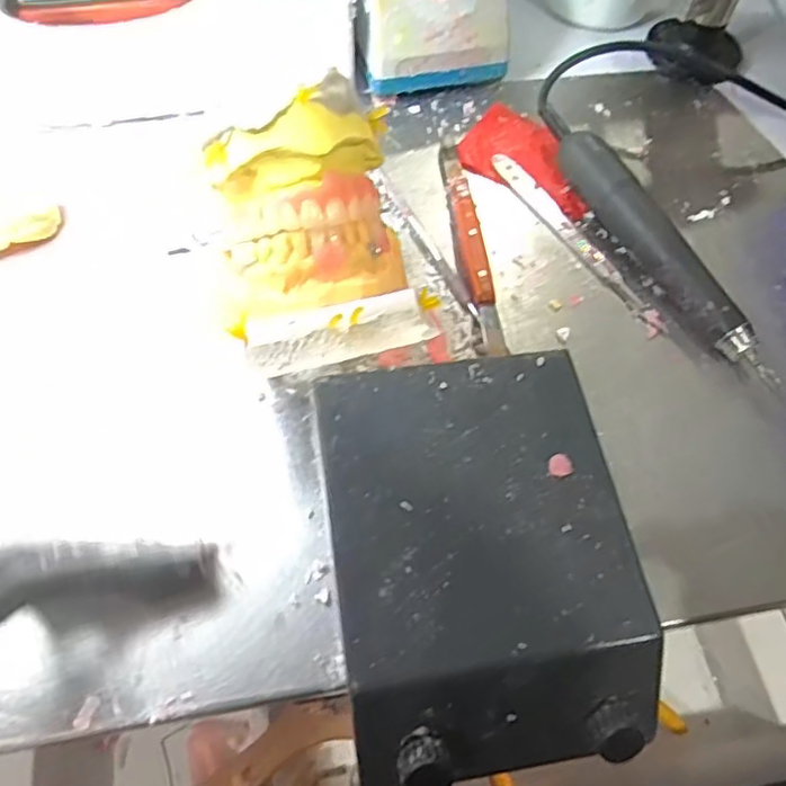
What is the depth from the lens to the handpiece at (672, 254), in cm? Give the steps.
Edges: (572, 132), (771, 389)
Physical size across the line of sight: about 16.2 cm
Apparent size = sqrt((771 - 572)^2 + (389 - 132)^2) = 325 px
Focal length: about 680 px
Distance from the camera = focal length * physical size / apparent size = 680 * 16.2 / 325 = 33.9 cm
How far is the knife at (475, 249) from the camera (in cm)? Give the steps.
Edges: (445, 142), (494, 356)
Physical size across the line of sight: about 11.2 cm
Apparent size = sqrt((494 - 445)^2 + (356 - 142)^2) = 220 px
Distance from the camera = focal length * physical size / apparent size = 680 * 11.2 / 220 = 34.6 cm
